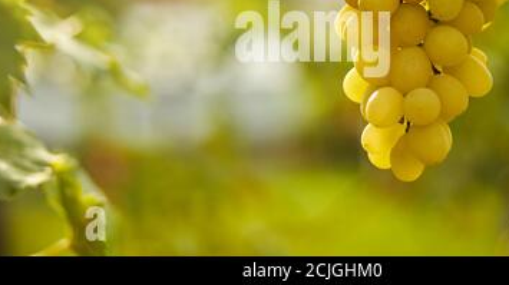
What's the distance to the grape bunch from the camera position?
82.7cm

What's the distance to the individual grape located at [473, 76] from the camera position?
84.6cm

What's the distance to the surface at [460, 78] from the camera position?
84.9cm

